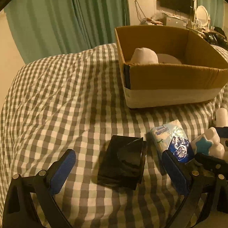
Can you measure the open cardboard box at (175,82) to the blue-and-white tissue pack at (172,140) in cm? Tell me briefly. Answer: Roughly 8.1 cm in a straight line.
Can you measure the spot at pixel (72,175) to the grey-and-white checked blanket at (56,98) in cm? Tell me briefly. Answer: Roughly 16.7 cm in a straight line.
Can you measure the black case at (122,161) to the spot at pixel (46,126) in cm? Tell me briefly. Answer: Roughly 13.0 cm in a straight line.
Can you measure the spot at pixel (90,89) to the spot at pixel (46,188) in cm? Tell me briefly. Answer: Roughly 20.5 cm in a straight line.
